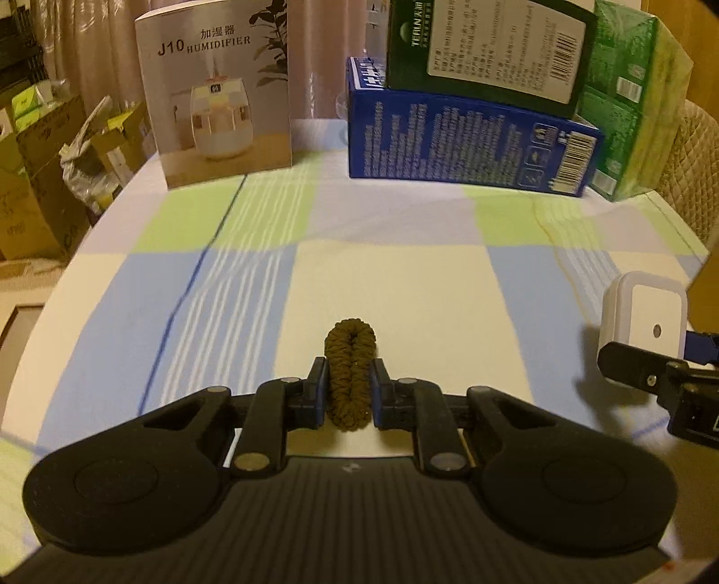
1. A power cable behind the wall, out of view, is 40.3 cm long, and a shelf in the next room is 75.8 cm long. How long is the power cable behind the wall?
The power cable behind the wall is 40.3 cm long.
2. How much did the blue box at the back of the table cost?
I can't tell what the blue box cost from the photo.
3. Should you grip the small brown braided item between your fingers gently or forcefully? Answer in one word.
Gently
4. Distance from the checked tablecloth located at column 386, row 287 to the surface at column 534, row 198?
About 20.4 cm, straight-line.
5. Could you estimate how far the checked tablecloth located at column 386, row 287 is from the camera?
Around 20.8 cm.
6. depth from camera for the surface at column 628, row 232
Somewhere near 27.3 cm.
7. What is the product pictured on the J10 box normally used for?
Adding moisture to the air
